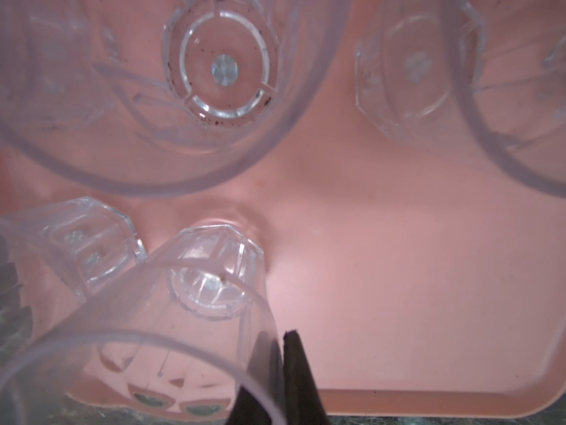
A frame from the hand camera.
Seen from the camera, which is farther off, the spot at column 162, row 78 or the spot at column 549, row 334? spot at column 549, row 334
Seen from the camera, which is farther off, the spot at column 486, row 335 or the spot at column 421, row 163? spot at column 486, row 335
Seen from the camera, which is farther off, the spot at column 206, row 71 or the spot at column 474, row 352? spot at column 474, row 352
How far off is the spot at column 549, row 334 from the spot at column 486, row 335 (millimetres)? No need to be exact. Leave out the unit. 45
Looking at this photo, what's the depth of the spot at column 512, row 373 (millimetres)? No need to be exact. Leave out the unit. 189
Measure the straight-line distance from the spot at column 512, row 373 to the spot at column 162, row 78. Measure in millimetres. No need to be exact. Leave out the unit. 310
